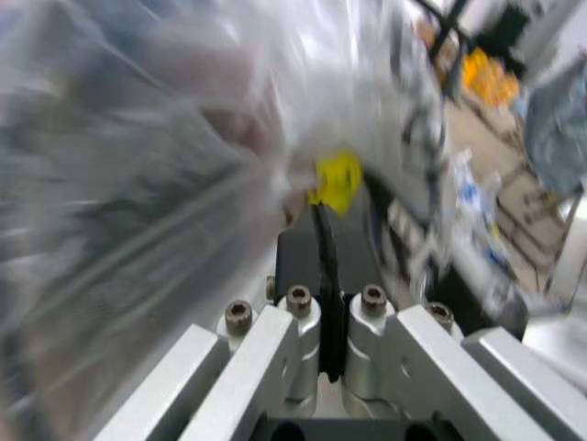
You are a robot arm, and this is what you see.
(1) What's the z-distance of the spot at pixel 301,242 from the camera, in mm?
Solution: 117 millimetres
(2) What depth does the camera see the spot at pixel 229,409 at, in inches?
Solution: 2.3 inches
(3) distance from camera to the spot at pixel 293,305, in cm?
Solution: 8.9 centimetres
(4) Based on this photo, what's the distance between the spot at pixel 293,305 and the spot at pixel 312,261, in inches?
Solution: 0.8 inches
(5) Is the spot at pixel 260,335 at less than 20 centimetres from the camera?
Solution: yep
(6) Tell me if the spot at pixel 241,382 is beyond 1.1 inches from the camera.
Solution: yep
